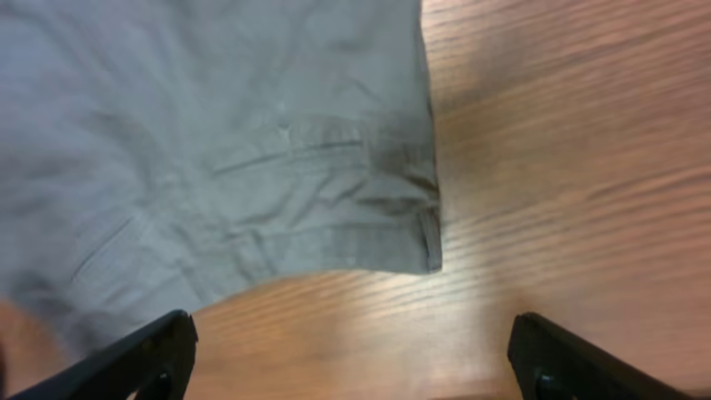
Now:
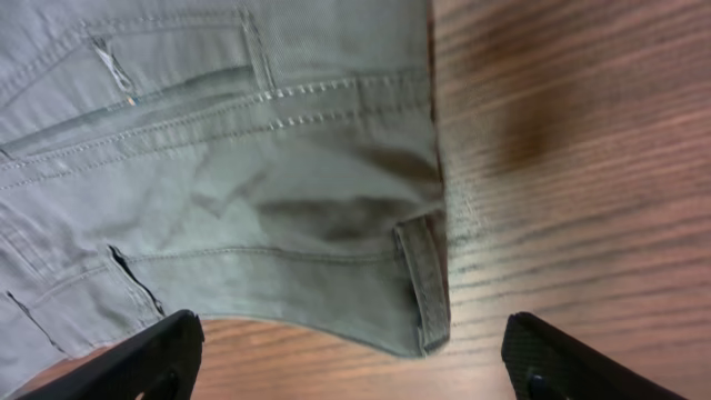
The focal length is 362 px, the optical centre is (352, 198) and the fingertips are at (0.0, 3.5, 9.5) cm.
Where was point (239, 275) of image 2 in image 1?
[332, 241]
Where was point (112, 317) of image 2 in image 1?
[243, 274]
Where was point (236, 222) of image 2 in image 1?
[340, 211]
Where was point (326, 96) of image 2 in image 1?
[391, 153]
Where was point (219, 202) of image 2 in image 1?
[331, 201]
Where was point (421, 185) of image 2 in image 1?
[429, 192]
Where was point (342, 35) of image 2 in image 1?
[400, 130]
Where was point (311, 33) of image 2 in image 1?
[388, 129]
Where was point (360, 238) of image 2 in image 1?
[402, 214]
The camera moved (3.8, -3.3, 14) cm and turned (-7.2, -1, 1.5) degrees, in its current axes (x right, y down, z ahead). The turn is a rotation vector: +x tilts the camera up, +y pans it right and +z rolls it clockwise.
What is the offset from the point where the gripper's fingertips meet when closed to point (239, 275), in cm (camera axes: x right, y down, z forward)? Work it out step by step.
In image 1: (332, 241)
Lens distortion: small
Without the rotation = (332, 241) rotated by (7.2, 1, -1.5) degrees = (339, 196)
Parallax in x = 339 - 239 = 100 px
Pixels from centre = 339 - 352 = -13 px
Depth = (focal length * move right - pixels from centre * move ahead) / parallax = (362 * 3.8 - (-13) * 14) / 100 = (1375.6 - (-182)) / 100 = 1557.6 / 100 = 15.6 cm
Right of the camera = (x - centre x) * depth / focal length = (239 - 352) * 15.6 / 362 = -4.9 cm
Down from the camera = (y - centre y) * depth / focal length = (275 - 198) * 15.6 / 362 = 3.3 cm
From the fingertips = (right, down, depth) - fingertips = (-4.9, 3.3, 15.6) - (0.0, 3.5, 9.5) = (-4.9, -0.2, 6.1) cm
Would closing now pinch that exact spot? no
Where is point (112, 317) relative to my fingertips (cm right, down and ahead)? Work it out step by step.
In image 1: (243, 274)
Lens distortion: small
Without the rotation = (243, 274) rotated by (7.2, 1, -1.5) degrees = (253, 230)
Parallax in x = 253 - 112 = 141 px
Pixels from centre = 253 - 352 = -99 px
Depth = (focal length * move right - pixels from centre * move ahead) / parallax = (362 * 3.8 - (-99) * 14) / 141 = (1375.6 - (-1386)) / 141 = 2761.6 / 141 = 19.6 cm
Right of the camera: about -13.2 cm
Down from the camera: about 6.5 cm
From the fingertips = (right, down, depth) - fingertips = (-13.2, 6.5, 19.6) - (0.0, 3.5, 9.5) = (-13.2, 3.0, 10.1) cm
Would closing now pinch that exact spot? no
